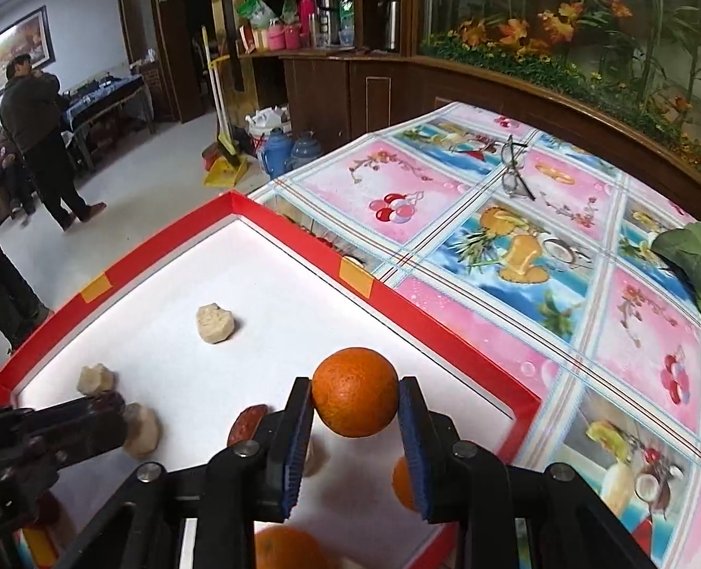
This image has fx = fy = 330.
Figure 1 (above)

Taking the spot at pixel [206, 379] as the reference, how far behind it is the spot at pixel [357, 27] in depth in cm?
89.4
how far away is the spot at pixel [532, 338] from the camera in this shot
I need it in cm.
18.1
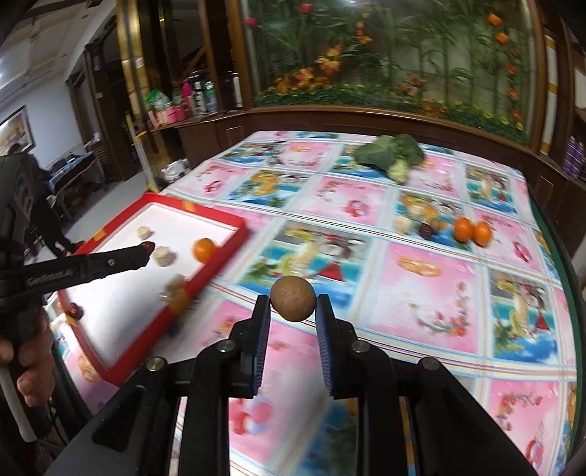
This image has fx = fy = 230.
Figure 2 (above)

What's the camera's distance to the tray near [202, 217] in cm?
33.1
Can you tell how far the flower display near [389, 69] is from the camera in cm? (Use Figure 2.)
88.5
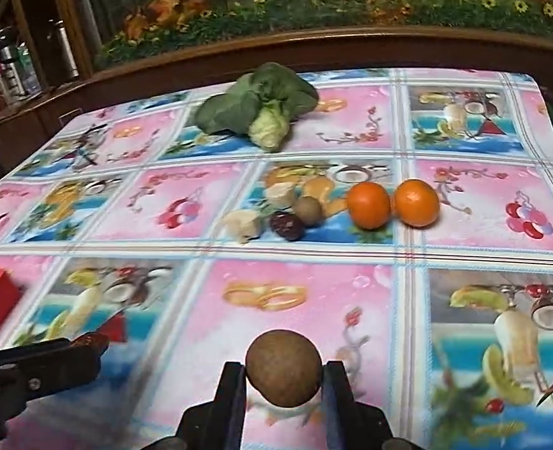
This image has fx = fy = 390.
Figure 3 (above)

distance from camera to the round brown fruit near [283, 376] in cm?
10.5
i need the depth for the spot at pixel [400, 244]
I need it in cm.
24.8
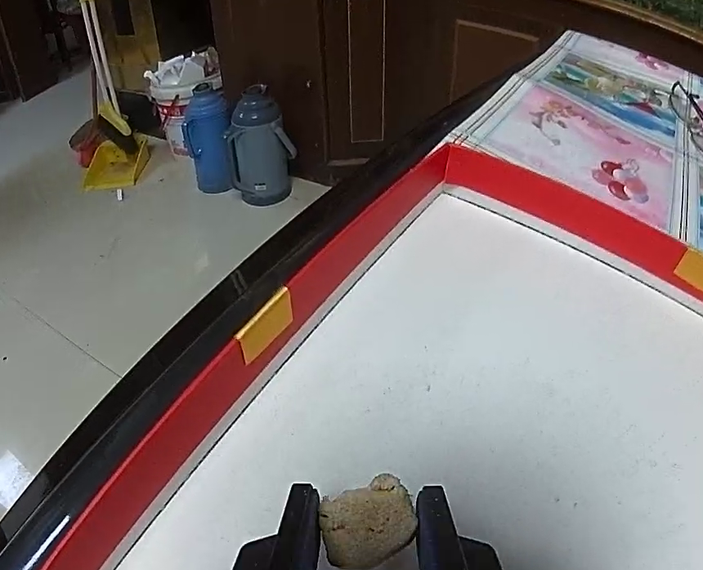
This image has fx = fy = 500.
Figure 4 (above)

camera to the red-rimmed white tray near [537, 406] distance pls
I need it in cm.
15.2
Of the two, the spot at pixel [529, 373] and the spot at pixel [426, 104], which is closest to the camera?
spot at pixel [529, 373]
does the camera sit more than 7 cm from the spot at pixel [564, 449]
Yes
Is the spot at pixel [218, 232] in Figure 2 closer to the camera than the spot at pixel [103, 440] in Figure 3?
No
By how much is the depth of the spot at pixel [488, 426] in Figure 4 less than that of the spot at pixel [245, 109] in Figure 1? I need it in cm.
158.5
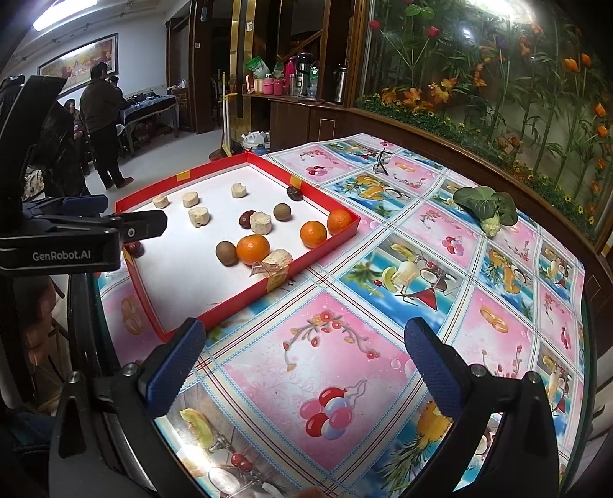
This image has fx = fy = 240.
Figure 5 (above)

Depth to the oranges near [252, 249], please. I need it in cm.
22.2
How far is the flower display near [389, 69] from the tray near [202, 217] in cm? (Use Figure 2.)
117.4
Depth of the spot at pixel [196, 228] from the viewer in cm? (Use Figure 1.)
22.7
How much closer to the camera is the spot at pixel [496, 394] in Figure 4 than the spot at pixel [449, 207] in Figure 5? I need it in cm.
22.7
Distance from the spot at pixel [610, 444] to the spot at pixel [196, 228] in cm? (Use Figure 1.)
31.2
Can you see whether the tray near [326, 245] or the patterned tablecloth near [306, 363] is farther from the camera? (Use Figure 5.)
tray
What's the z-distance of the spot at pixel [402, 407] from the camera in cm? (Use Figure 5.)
14.5
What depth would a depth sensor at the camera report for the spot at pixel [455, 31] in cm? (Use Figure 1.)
90.0
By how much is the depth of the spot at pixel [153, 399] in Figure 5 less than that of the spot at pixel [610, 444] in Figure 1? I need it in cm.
7.4
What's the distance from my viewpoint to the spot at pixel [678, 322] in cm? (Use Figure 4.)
18.2
